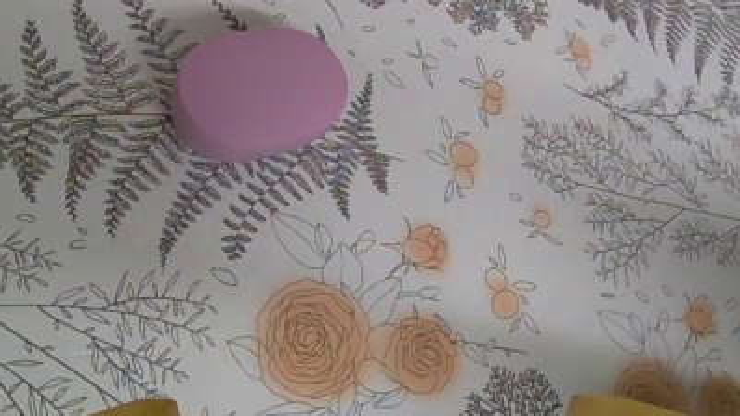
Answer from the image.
The pink oval case: how wide? Reply in plain English.
Answer:
6.0 cm
Need depth of the pink oval case from the camera. Reply in plain English.
Answer:
23.7 cm.
